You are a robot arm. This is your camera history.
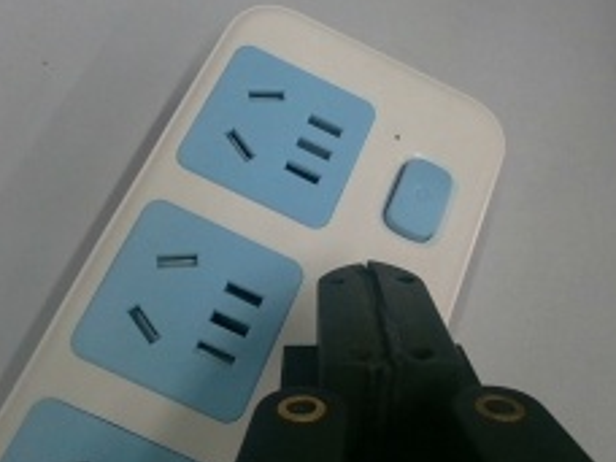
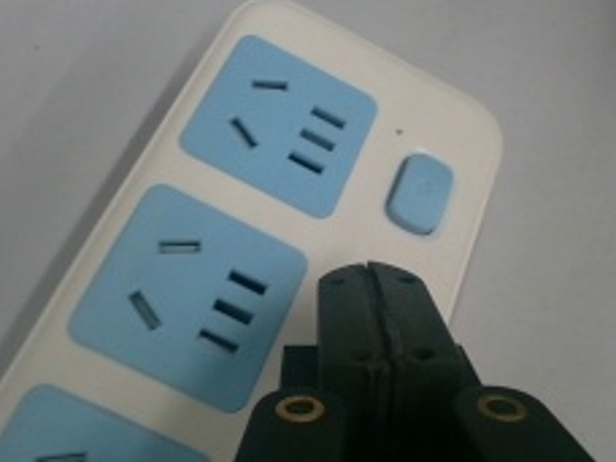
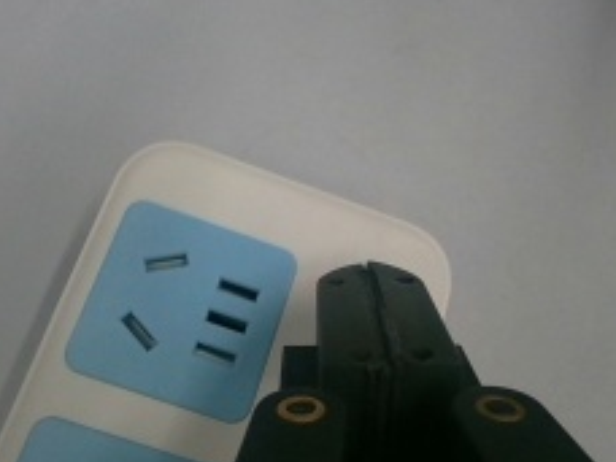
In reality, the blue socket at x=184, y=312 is 3 cm wide.
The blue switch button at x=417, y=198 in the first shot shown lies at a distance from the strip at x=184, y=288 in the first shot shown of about 5 cm.
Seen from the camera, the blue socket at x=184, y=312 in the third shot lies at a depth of 11 cm.
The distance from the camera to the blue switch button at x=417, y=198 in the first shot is 13 cm.
